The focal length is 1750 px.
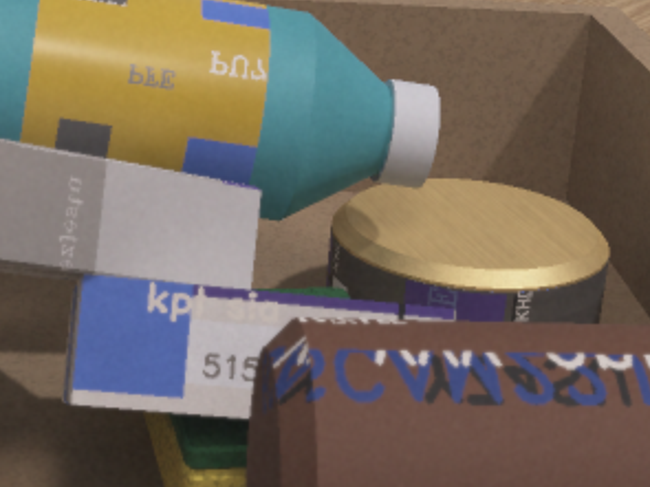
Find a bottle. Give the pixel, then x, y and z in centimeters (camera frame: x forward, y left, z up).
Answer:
[190,87], at (46.2, 3.6, 4.1)

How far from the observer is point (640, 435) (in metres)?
0.329

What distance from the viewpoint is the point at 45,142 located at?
46.1 cm

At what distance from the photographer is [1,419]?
0.464 metres

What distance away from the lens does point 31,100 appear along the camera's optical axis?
456mm

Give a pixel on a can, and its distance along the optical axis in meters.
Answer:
[470, 252], 0.508 meters

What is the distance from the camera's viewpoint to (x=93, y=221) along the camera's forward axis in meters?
0.390

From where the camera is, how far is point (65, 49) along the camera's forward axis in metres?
0.457

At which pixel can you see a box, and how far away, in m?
(12, 208), 0.375 m

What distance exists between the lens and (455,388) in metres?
0.330
